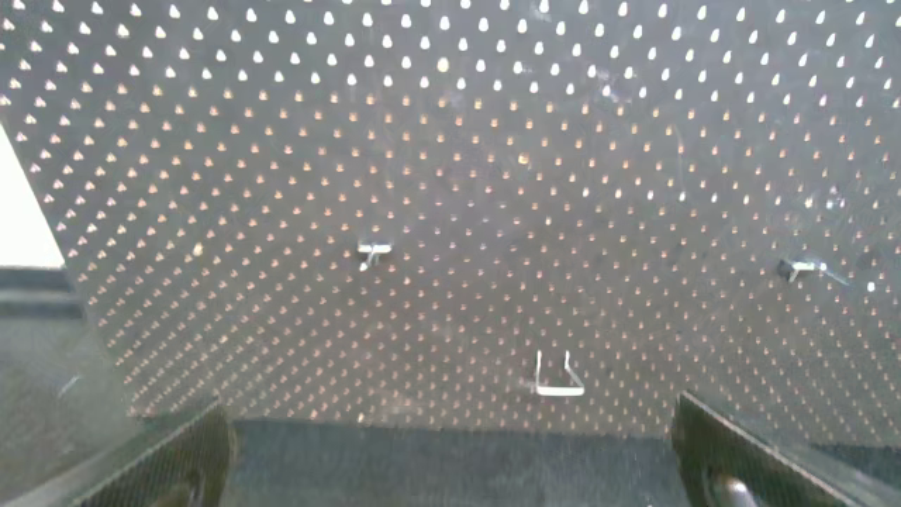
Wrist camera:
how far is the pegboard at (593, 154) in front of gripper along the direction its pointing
about 0.28 meters

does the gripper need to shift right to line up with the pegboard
yes

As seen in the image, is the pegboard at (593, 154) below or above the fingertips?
above

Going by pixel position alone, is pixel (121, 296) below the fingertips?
no

